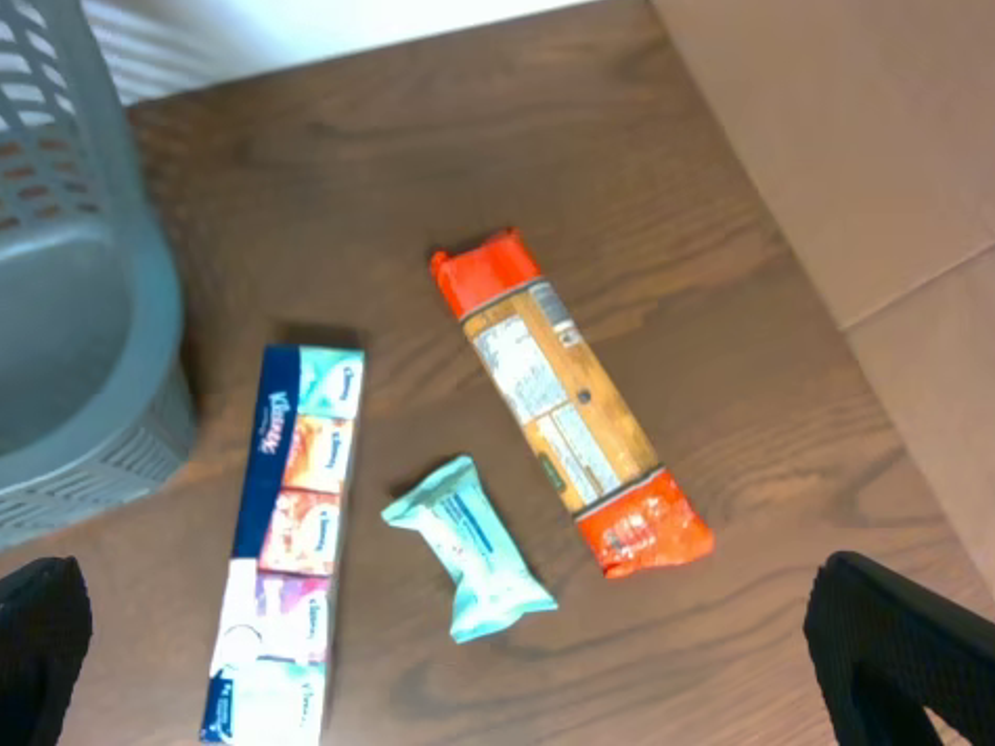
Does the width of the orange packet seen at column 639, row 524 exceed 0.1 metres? No
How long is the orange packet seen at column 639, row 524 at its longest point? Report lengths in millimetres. around 293 millimetres
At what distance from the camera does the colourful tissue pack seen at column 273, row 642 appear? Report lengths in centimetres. It's 43.5 centimetres away.
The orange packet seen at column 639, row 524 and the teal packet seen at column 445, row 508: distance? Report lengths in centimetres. Roughly 14.9 centimetres in a straight line.
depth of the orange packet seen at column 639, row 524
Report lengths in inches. About 20.1 inches from the camera.
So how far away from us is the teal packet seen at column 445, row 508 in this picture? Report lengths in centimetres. The depth is 49.0 centimetres.
